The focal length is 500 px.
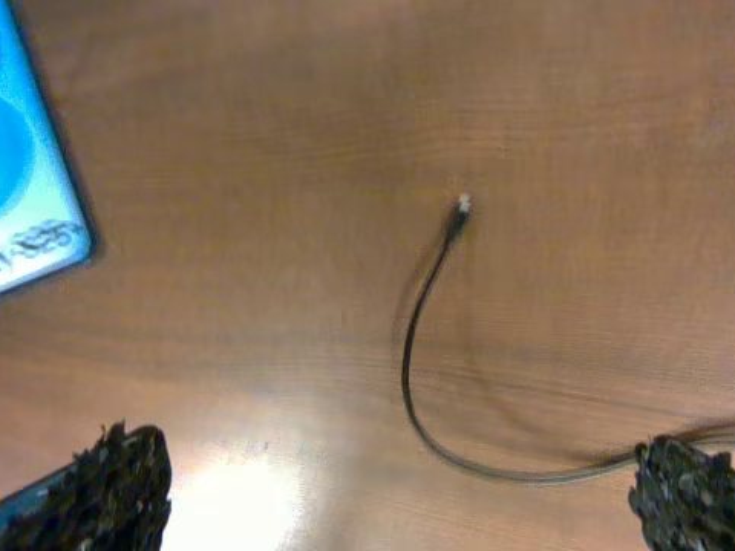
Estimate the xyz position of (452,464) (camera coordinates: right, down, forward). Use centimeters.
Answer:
(5.5, 12.2, 31.6)

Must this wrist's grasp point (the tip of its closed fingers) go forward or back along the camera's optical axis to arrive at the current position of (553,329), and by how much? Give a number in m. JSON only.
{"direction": "forward", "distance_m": 0.189}

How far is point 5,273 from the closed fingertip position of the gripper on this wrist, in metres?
0.179

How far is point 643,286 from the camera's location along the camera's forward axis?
0.849 ft

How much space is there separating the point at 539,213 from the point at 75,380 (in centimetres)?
48.5

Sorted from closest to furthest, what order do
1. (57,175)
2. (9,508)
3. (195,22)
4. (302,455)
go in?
(9,508), (57,175), (302,455), (195,22)

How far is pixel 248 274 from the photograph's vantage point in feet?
1.337

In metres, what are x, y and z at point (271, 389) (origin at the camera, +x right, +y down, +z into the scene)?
(-0.073, 0.089, 0.395)

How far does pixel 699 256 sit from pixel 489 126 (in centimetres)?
14.2

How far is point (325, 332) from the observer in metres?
0.368

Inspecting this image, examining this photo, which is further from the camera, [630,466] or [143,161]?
[143,161]

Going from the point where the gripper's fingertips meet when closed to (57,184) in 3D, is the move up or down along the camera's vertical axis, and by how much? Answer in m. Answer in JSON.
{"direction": "up", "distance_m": 0.070}

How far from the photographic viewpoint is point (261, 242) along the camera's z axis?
40.2cm

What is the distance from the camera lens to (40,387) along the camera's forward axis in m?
0.562

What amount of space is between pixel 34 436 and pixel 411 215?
1.646 ft

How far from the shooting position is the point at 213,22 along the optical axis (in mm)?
433

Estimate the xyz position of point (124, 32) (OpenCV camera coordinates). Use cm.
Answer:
(-23.3, -23.4, 49.6)

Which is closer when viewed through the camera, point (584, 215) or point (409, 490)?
point (584, 215)

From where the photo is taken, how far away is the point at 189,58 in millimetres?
449

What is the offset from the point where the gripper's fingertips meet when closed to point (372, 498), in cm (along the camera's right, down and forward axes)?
(-0.4, 12.1, 25.2)

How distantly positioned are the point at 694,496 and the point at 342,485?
31.6 centimetres

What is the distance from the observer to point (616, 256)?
26.6 centimetres

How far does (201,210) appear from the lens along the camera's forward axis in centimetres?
43.7

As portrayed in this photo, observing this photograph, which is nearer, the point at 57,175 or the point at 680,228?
the point at 57,175

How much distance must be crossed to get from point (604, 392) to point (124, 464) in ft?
0.838

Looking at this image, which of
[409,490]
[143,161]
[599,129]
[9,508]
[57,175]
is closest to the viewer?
[9,508]

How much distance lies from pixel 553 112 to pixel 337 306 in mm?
193
